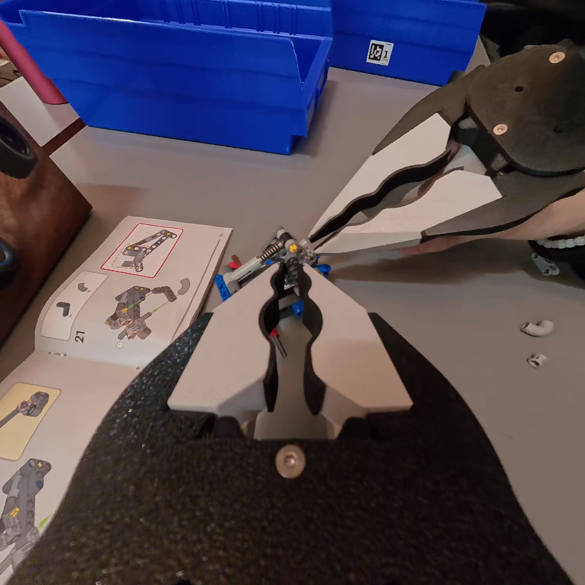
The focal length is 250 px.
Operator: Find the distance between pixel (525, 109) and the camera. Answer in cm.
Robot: The depth is 12.4 centimetres.
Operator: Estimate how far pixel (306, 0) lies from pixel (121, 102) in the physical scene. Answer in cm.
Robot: 26.5 centimetres or so.
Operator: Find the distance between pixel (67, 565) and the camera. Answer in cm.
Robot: Roughly 3.8 centimetres from the viewpoint.
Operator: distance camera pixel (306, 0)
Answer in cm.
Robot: About 31.2 centimetres.
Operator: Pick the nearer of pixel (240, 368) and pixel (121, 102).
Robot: Pixel (240, 368) sits closer.
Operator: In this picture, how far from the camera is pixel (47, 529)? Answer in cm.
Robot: Roughly 4.5 centimetres.
